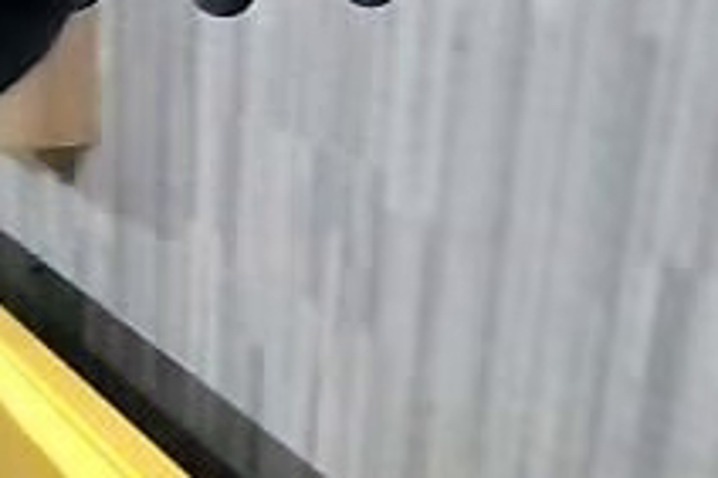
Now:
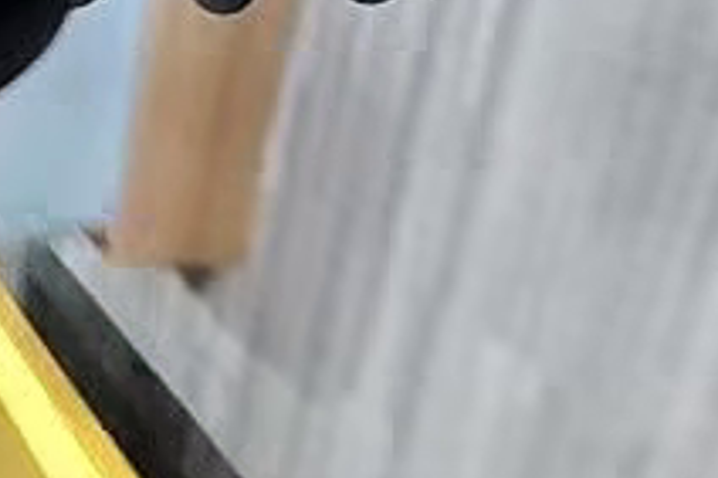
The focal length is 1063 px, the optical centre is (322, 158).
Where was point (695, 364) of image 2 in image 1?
[406, 104]
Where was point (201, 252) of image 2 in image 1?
[57, 139]
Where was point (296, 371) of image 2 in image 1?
[152, 218]
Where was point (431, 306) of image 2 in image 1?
[232, 125]
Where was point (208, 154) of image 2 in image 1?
hidden
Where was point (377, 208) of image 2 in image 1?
[181, 55]
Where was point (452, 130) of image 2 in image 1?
out of view
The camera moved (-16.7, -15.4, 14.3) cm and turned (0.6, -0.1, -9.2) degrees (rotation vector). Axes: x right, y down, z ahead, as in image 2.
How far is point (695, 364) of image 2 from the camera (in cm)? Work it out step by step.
In image 1: (406, 104)
Lens distortion: small
Without the rotation = (406, 104) rotated by (-0.6, 0.1, 9.2) degrees = (414, 129)
Shift in x = 414 − 695 = -281 px
Pixels from centre = 414 − 322 = 92 px
Depth = (focal length × move right − pixels from centre × move ahead) / shift = (1063 × (-16.7) − 92 × 14.3) / (-281) = (-17752.1 − 1315.6) / (-281) = -19067.7 / (-281) = 67.9 cm
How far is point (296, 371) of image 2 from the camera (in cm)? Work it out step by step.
In image 1: (152, 218)
Lens distortion: small
Without the rotation = (152, 218) rotated by (-0.6, 0.1, 9.2) degrees = (146, 201)
Shift in y = 201 − 371 = -170 px
Pixels from centre = 201 − 158 = 43 px
Depth = (focal length × move down − pixels from centre × move ahead) / shift = (1063 × (-15.4) − 43 × 14.3) / (-170) = (-16370.2 − 614.9) / (-170) = -16985.1 / (-170) = 99.9 cm
